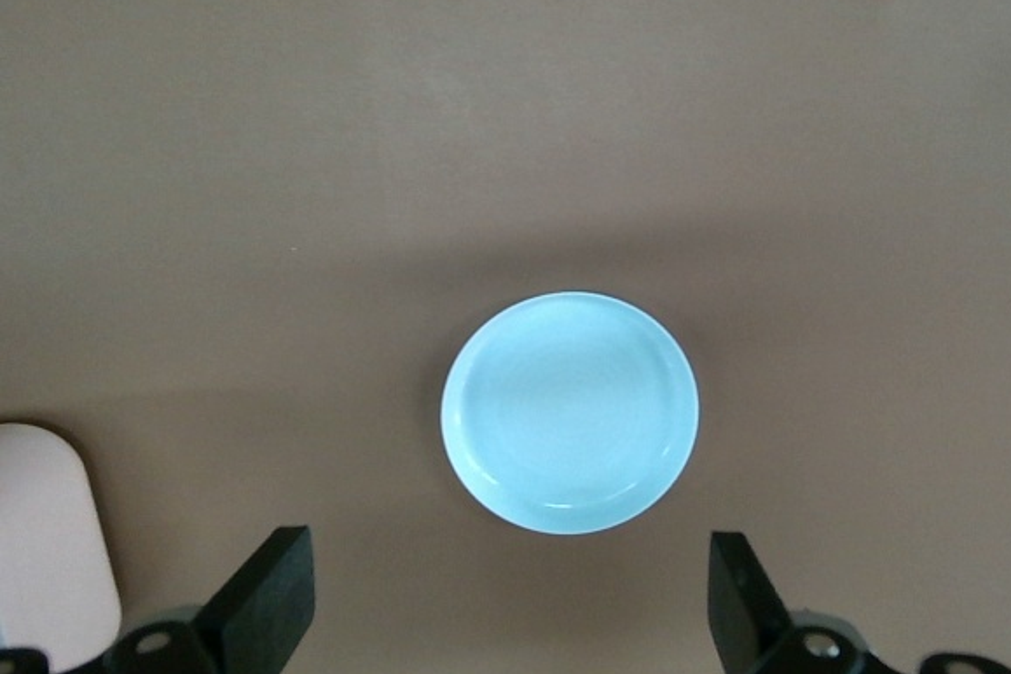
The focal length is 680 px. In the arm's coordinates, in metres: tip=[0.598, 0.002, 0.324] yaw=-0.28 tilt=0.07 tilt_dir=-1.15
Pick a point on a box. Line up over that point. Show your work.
Box: pixel (44, 543)
Going straight down, the gripper lands at: (522, 310)
Offset right in the picture: about -0.302 m
Offset up in the picture: about -0.129 m
Picture right, in the arm's axes = (cos(yaw), sin(yaw)) = (cos(-0.28), sin(-0.28)) = (0.961, -0.276)
Picture up, in the arm's axes = (-sin(yaw), cos(yaw)) = (0.276, 0.961)
Move = offset right * picture right + offset up * picture up = -0.302 * (0.961, -0.276) + (-0.129) * (0.276, 0.961) = (-0.326, -0.041) m
New position = tip + move = (0.598, 0.002) + (-0.326, -0.041) = (0.272, -0.039) m
Distance to move = sqrt((-0.326)^2 + (-0.041)^2) = 0.329 m
Lined up to begin with (within 0.02 m)? 0.329 >= 0.02, so no
